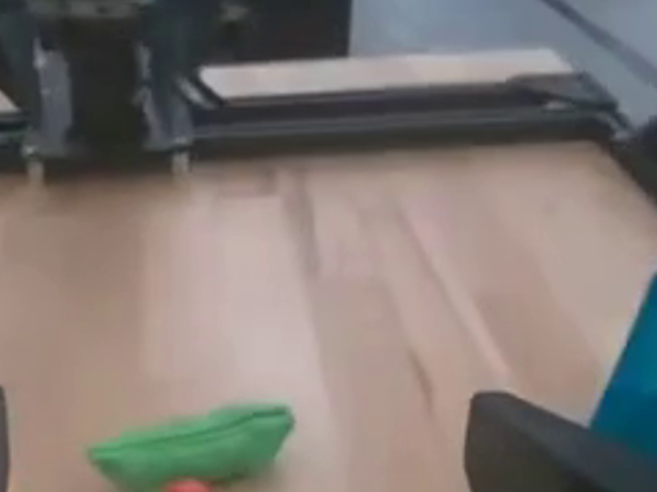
Tell me how much more distant pixel (622, 196) is than pixel (309, 432). Reply in plain English.
=> Roughly 21.6 cm.
Could you estimate how far pixel (584, 232) is from the camera? Reply in plain English.
=> The camera is 61.5 cm from pixel (584, 232).
Need to know if pixel (570, 331) is further from the camera than pixel (136, 441).
=> Yes
